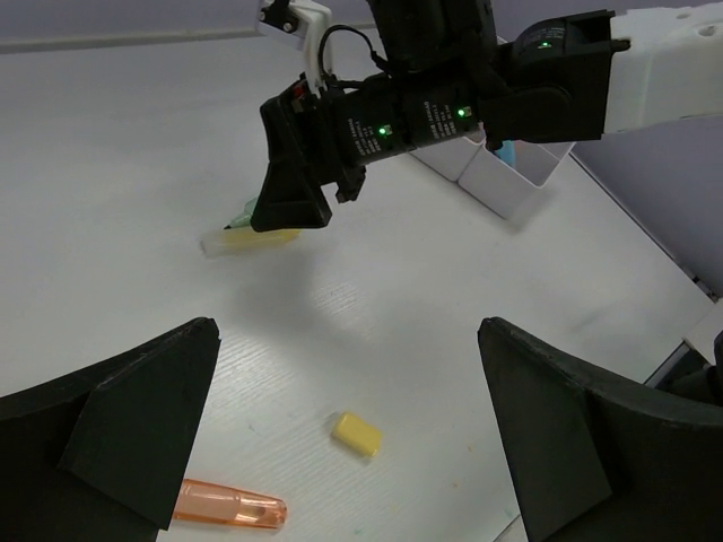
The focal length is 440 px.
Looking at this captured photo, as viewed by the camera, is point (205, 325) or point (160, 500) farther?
point (205, 325)

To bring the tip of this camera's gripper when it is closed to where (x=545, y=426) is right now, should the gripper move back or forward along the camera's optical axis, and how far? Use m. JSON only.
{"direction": "back", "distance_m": 0.051}

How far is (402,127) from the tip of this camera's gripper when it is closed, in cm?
21.7

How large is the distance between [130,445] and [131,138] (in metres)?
0.478

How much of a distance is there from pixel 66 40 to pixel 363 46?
42.3cm

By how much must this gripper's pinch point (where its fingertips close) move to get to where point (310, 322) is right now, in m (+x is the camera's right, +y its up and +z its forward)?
(-0.048, -0.028, 0.285)

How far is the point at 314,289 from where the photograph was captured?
1.497ft

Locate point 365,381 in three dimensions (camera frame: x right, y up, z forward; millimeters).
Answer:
(1, -99, 422)

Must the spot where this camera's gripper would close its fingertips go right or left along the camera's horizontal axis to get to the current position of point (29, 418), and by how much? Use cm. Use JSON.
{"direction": "left", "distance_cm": 4.7}

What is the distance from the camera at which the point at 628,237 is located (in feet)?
2.254

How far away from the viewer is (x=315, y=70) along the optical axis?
318mm

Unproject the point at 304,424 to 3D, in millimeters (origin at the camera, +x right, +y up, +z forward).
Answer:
(-52, -127, 382)

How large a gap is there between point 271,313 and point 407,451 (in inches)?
7.07

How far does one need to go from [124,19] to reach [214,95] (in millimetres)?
160

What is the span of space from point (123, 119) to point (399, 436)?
0.453 metres

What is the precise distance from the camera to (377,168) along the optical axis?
585 millimetres

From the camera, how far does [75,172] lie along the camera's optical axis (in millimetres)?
439

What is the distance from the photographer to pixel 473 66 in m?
0.276

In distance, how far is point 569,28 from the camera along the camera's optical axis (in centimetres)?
27.4

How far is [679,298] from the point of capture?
644mm

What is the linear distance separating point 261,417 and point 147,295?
0.151 meters

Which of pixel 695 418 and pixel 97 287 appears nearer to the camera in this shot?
pixel 695 418

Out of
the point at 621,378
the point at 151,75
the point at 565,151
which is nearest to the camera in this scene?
the point at 621,378

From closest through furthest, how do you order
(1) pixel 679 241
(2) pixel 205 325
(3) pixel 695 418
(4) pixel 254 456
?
(3) pixel 695 418 → (2) pixel 205 325 → (4) pixel 254 456 → (1) pixel 679 241

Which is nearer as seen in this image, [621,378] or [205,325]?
[621,378]

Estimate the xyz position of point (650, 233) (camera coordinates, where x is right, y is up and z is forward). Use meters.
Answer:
(0.469, 0.073, 0.720)

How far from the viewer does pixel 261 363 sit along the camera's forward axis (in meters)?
0.398
